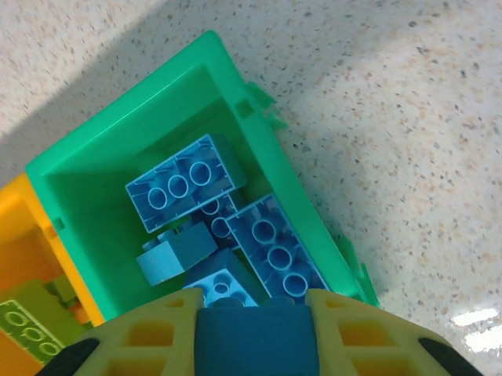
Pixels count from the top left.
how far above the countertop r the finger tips 4.5 inches.
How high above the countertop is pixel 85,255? 3.1 inches.
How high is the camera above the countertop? 7.8 inches.
